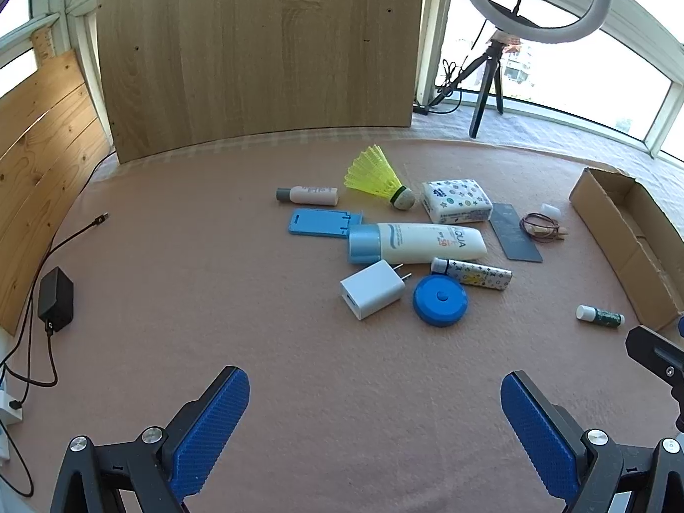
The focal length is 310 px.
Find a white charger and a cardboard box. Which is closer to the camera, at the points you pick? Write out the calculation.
White charger: pixel (374, 287), depth: about 26.0 cm
Cardboard box: pixel (632, 246), depth: about 28.7 cm
Depths: 26.0 < 28.7
Closer: white charger
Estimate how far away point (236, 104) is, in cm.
39.6
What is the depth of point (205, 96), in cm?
37.3
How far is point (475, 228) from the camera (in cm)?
34.6
